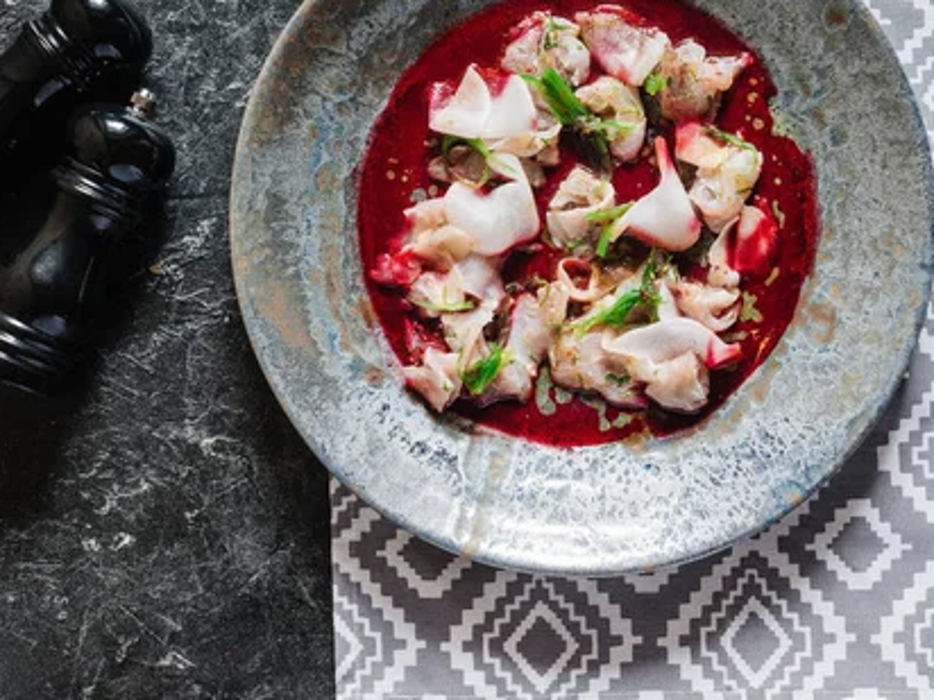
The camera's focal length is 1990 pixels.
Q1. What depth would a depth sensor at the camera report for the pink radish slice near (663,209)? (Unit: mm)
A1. 868 mm

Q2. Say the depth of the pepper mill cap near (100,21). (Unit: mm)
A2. 857 mm

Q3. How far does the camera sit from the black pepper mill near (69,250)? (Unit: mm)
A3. 849 mm

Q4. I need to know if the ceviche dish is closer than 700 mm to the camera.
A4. No

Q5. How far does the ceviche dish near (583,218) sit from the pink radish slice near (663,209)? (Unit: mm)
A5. 35 mm

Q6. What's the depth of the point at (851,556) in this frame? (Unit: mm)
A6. 886 mm

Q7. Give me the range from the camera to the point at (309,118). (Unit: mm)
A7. 869 mm

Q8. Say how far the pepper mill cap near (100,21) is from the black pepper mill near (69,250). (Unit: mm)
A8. 100 mm

